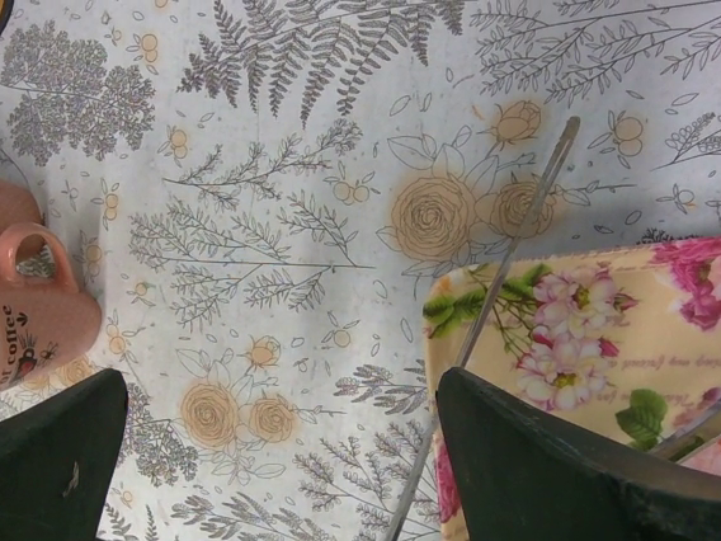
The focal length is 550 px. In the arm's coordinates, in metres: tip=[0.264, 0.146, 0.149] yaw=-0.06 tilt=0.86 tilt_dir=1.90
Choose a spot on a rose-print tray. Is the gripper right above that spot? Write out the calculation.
Rose-print tray: pixel (628, 329)
Spot straight below the gripper: (400, 321)
Gap right in the picture ≈ 0.101 m
Gap up in the picture ≈ 0.000 m
Picture right, in the arm's axes = (cos(yaw), sin(yaw)) = (cos(-0.06), sin(-0.06)) = (0.998, -0.060)
Picture up, in the arm's axes = (-sin(yaw), cos(yaw)) = (0.060, 0.998)
Move = gap right × picture right + gap up × picture up = 0.101 × (0.998, -0.060) + 0.000 × (0.060, 0.998) = (0.101, -0.006) m
Goal = tip + move = (0.264, 0.146) + (0.101, -0.006) = (0.365, 0.140) m
Distance to move = √(0.101² + (-0.006)²) = 0.101 m
Lined up (within 0.02 m)? 0.101 ≥ 0.02, so no
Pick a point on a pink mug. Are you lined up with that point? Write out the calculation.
Pink mug: pixel (4, 324)
Spot straight below the gripper: (400, 321)
Gap right in the picture ≈ -0.182 m
Gap up in the picture ≈ 0.000 m
Picture right, in the arm's axes = (cos(yaw), sin(yaw)) = (cos(-0.06), sin(-0.06)) = (0.998, -0.060)
Picture up, in the arm's axes = (-sin(yaw), cos(yaw)) = (0.060, 0.998)
Move = gap right × picture right + gap up × picture up = -0.182 × (0.998, -0.060) + 0.000 × (0.060, 0.998) = (-0.182, 0.011) m
Goal = tip + move = (0.264, 0.146) + (-0.182, 0.011) = (0.082, 0.157) m
Distance to move = √((-0.182)² + 0.011²) = 0.182 m
Lined up (within 0.02 m)? 0.182 ≥ 0.02, so no
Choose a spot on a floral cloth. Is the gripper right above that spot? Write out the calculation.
Floral cloth: pixel (277, 155)
Spot straight below the gripper: (400, 321)
Gap right in the picture ≈ -0.067 m
Gap up in the picture ≈ 0.088 m
Picture right, in the arm's axes = (cos(yaw), sin(yaw)) = (cos(-0.06), sin(-0.06)) = (0.998, -0.060)
Picture up, in the arm's axes = (-sin(yaw), cos(yaw)) = (0.060, 0.998)
Move = gap right × picture right + gap up × picture up = -0.067 × (0.998, -0.060) + 0.088 × (0.060, 0.998) = (-0.062, 0.092) m
Goal = tip + move = (0.264, 0.146) + (-0.062, 0.092) = (0.202, 0.238) m
Distance to move = √((-0.062)² + 0.092²) = 0.111 m
Lined up (within 0.02 m)? 0.111 ≥ 0.02, so no
